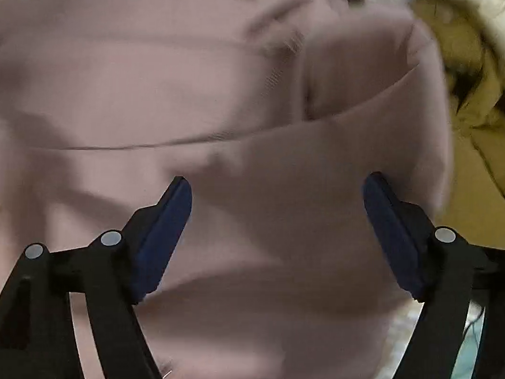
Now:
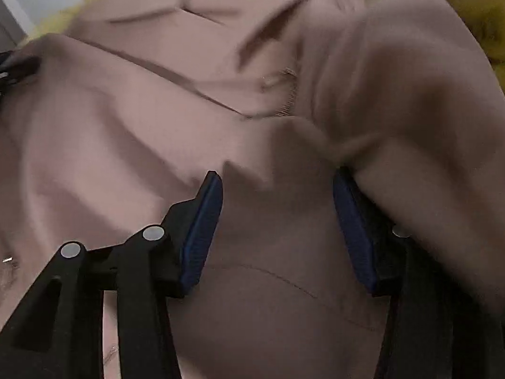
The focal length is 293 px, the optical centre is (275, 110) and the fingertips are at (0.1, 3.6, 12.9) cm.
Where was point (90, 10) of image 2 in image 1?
out of view
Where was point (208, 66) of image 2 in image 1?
[223, 31]
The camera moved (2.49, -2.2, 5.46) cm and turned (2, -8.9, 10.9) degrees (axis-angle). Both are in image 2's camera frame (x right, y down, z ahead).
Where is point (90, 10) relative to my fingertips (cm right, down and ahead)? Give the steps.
In image 1: out of view, so can't triangulate
Depth ≈ 23.8 cm
Right of the camera ≈ -18.6 cm
Down from the camera ≈ -10.1 cm
From the fingertips = (right, down, depth) - fingertips = (-18.6, -10.1, 23.8) - (0.1, 3.6, 12.9) = (-18.7, -13.7, 10.9) cm
If I closed now, would that point be between the fingertips? no
